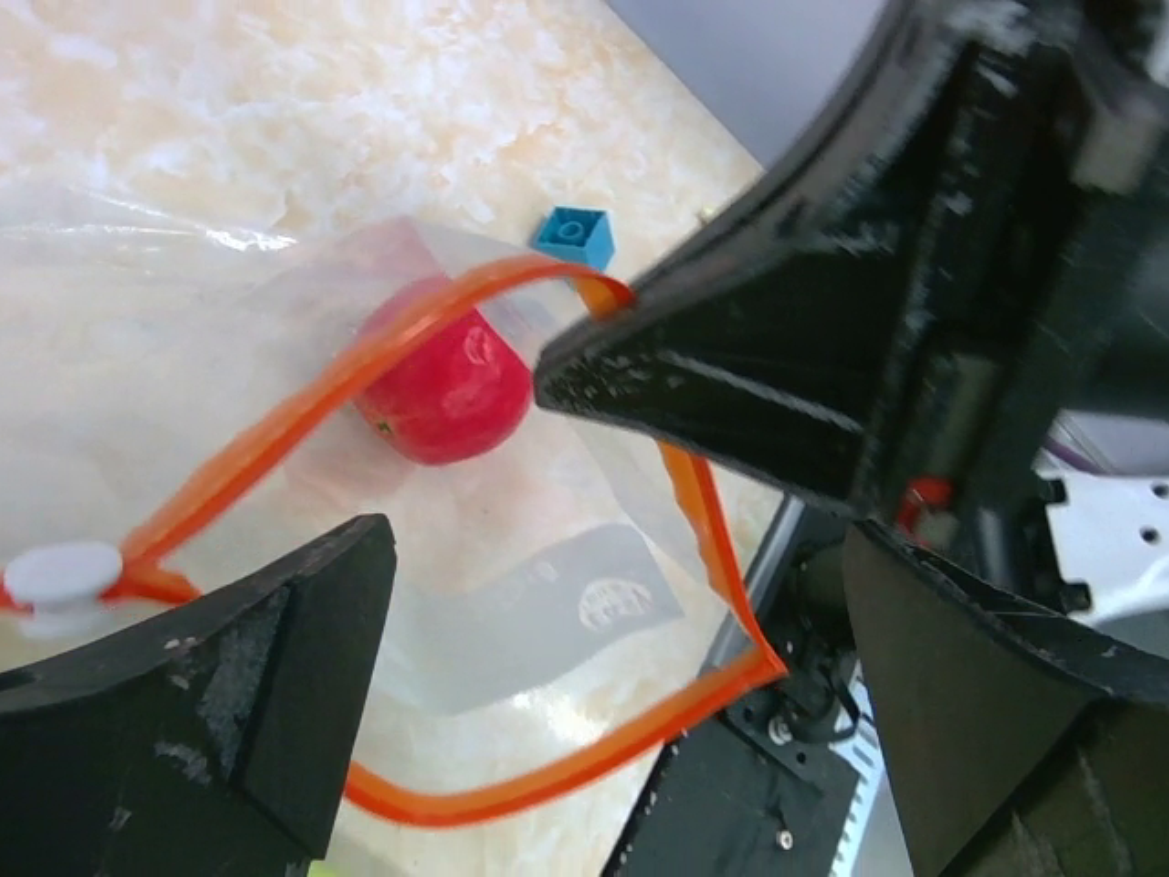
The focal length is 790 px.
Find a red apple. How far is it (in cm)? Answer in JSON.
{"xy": [446, 402], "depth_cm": 31.3}
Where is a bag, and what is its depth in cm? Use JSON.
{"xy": [156, 348], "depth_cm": 32.7}
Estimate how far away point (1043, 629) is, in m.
0.092
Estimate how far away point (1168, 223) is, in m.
0.120
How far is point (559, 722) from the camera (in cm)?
36.8
